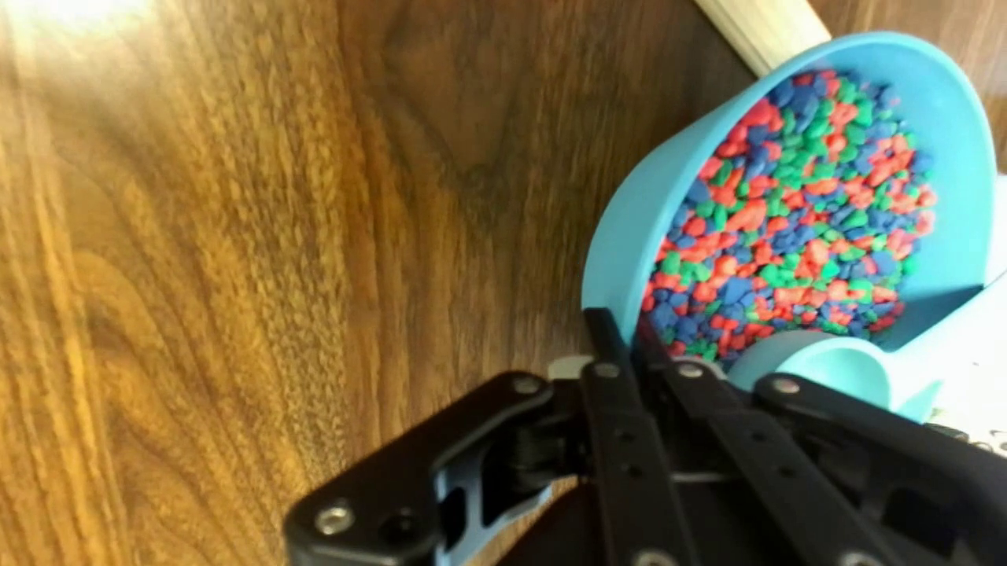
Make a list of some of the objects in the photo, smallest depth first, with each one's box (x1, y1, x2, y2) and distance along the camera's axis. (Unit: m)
light blue bowl: [581, 32, 996, 351]; 0.194 m
colorful gravel: [642, 70, 936, 367]; 0.204 m
light blue scoop: [729, 275, 1007, 422]; 0.210 m

